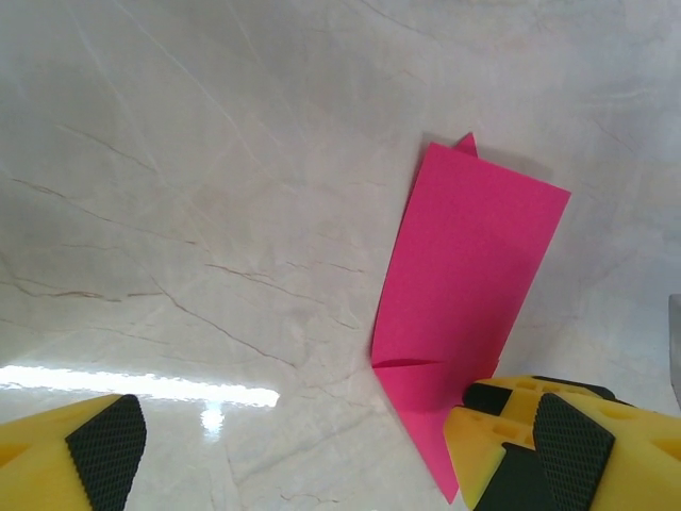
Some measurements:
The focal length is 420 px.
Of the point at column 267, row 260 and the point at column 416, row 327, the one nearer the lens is the point at column 267, row 260.
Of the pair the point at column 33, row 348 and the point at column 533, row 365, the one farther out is the point at column 533, row 365.
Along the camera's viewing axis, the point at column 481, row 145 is 18.4 cm out.
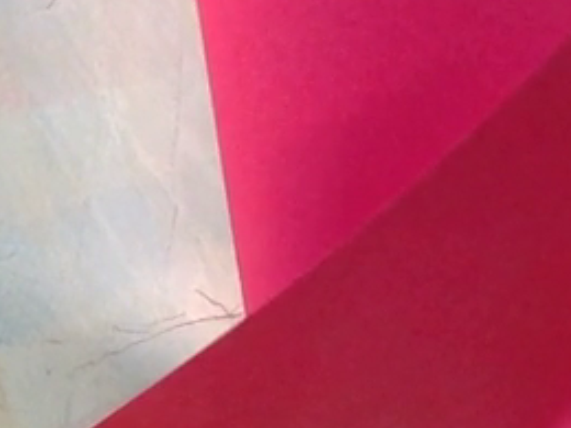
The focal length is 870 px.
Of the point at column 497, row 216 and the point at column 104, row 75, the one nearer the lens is the point at column 497, row 216.
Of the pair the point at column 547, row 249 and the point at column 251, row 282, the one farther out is the point at column 251, row 282.
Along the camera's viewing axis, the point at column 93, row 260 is 15.7 cm out.
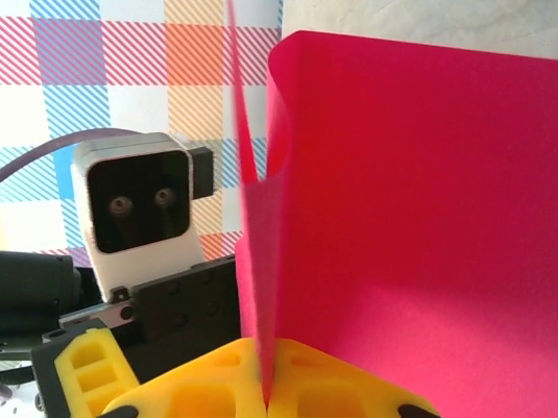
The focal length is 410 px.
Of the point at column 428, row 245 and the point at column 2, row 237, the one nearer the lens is the point at column 428, row 245.
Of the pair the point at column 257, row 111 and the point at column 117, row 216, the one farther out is the point at column 257, row 111.
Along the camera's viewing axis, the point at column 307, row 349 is 8.3 cm out.
